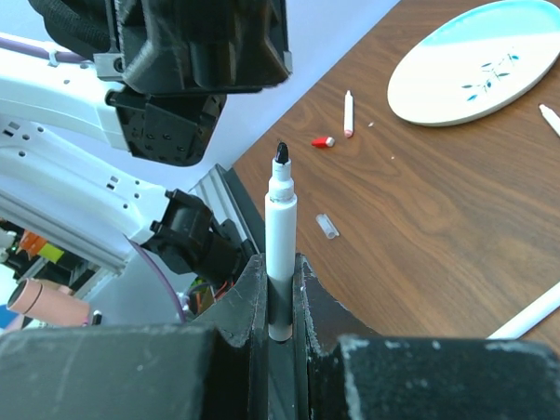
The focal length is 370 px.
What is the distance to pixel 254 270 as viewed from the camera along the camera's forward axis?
121 mm

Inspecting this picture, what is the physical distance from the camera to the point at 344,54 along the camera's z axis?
0.722m

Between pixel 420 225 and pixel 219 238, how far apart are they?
0.865 feet

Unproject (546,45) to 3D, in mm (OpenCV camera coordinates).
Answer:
(297, -183, 404)

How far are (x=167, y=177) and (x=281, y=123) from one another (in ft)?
0.841

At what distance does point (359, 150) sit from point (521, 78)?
0.673ft

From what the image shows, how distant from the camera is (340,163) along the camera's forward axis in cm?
53.1

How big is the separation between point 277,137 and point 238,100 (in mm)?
109

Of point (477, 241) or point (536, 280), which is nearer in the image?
point (536, 280)

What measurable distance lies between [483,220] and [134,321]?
1.866 feet

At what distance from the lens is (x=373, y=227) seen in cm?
42.9

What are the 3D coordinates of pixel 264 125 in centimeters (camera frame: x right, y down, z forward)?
(-3.1, -17.2, 75.6)

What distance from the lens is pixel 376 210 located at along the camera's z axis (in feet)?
1.444

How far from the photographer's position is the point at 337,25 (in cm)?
69.8

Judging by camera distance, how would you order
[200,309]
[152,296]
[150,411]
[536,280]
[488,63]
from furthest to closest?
1. [152,296]
2. [200,309]
3. [488,63]
4. [536,280]
5. [150,411]

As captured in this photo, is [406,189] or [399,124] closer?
[406,189]

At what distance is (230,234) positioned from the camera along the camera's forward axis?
1.940 ft

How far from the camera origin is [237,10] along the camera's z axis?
73 mm

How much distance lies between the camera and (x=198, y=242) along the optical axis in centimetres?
45.7

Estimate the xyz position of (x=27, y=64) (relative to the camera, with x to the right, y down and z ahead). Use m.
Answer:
(-0.189, -0.109, 0.275)

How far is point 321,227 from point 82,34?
335 mm

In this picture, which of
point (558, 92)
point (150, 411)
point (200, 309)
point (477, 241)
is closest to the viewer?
point (150, 411)

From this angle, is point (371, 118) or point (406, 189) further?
point (371, 118)
